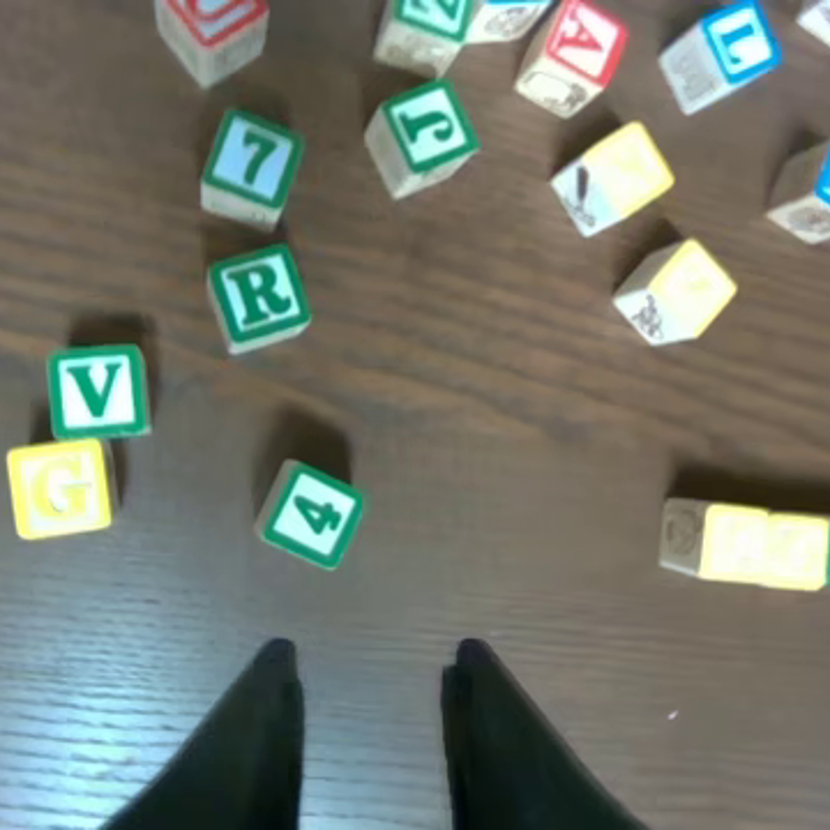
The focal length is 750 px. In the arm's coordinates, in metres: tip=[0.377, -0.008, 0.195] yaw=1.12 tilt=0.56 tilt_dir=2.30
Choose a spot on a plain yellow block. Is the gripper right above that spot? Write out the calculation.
Plain yellow block: pixel (56, 471)
Where the gripper would land: (243, 531)
Error right in the picture: about -0.065 m
Error up in the picture: about 0.023 m
Picture right, in the arm's axes = (cos(yaw), sin(yaw)) = (cos(1.12), sin(1.12)) = (0.436, 0.900)
Picture up, in the arm's axes = (-sin(yaw), cos(yaw)) = (-0.900, 0.436)
Move = error right * picture right + error up * picture up = -0.065 * (0.436, 0.900) + 0.023 * (-0.900, 0.436) = (-0.049, -0.048) m
Target = tip + move = (0.377, -0.008) + (-0.049, -0.048) = (0.328, -0.056) m
Distance to move = sqrt((-0.049)^2 + (-0.048)^2) = 0.069 m
Lined up (within 0.02 m)? 0.069 >= 0.02, so no
